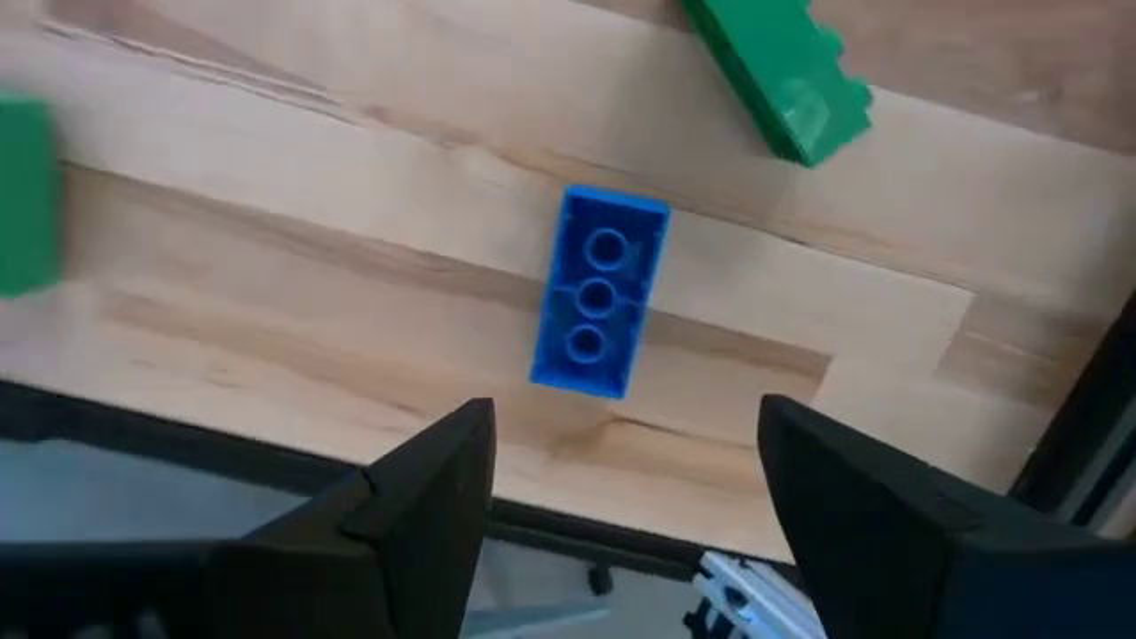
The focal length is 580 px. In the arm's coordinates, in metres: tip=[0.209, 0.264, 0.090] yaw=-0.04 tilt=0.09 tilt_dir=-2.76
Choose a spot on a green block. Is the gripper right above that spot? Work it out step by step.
Green block: at (774, 52)
Spot straight below the gripper: (633, 283)
Error right in the picture ≈ 0.033 m
Error up in the picture ≈ 0.066 m
Picture right, in the arm's axes = (cos(yaw), sin(yaw)) = (cos(-0.04), sin(-0.04)) = (0.999, -0.040)
Picture up, in the arm's axes = (-sin(yaw), cos(yaw)) = (0.040, 0.999)
Move = error right × picture right + error up × picture up = 0.033 × (0.999, -0.040) + 0.066 × (0.040, 0.999) = (0.036, 0.065) m
Target = tip + move = (0.209, 0.264) + (0.036, 0.065) = (0.245, 0.329) m
Distance to move = √(0.036² + 0.065²) = 0.074 m
Lined up (within 0.02 m)? 0.074 ≥ 0.02, so no
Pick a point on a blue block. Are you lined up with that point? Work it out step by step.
Blue block: at (613, 222)
Spot straight below the gripper: (633, 283)
Error right in the picture ≈ -0.007 m
Error up in the picture ≈ 0.019 m
Picture right, in the arm's axes = (cos(yaw), sin(yaw)) = (cos(-0.04), sin(-0.04)) = (0.999, -0.040)
Picture up, in the arm's axes = (-sin(yaw), cos(yaw)) = (0.040, 0.999)
Move = error right × picture right + error up × picture up = -0.007 × (0.999, -0.040) + 0.019 × (0.040, 0.999) = (-0.006, 0.019) m
Target = tip + move = (0.209, 0.264) + (-0.006, 0.019) = (0.203, 0.283) m
Distance to move = √((-0.006)² + 0.019²) = 0.01992 m
Lined up (within 0.02 m)? 0.01992 < 0.02, so yes
